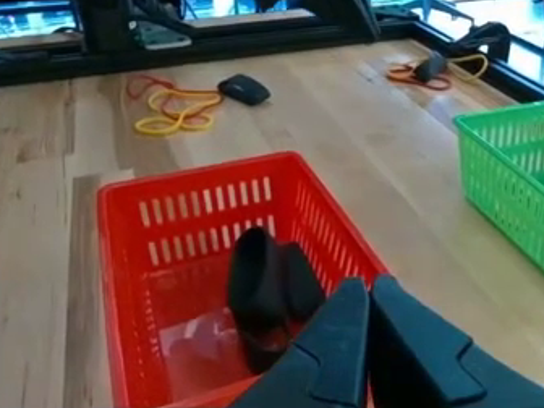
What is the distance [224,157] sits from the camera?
16.84 inches

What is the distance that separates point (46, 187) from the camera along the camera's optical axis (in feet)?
1.319

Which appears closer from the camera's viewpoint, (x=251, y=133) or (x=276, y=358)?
(x=276, y=358)

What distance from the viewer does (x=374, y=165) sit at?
1.327 feet

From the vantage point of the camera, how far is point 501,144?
1.165ft

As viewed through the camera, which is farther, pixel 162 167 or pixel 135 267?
pixel 162 167

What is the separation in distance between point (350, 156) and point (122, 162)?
0.592 feet

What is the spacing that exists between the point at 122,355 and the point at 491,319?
7.28 inches

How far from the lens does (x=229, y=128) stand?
0.470 meters

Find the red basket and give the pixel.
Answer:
(219, 267)

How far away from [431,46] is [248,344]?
508 mm

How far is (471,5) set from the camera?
3500 mm

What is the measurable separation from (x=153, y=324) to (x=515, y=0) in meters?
3.977

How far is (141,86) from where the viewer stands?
1.841 ft

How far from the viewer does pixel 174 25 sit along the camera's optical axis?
0.619 metres

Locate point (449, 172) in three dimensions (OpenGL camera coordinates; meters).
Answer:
(0.136, 0.024, -0.392)

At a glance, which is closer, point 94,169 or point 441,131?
point 94,169

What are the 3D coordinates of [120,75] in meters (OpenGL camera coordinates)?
(-0.163, 0.140, -0.591)
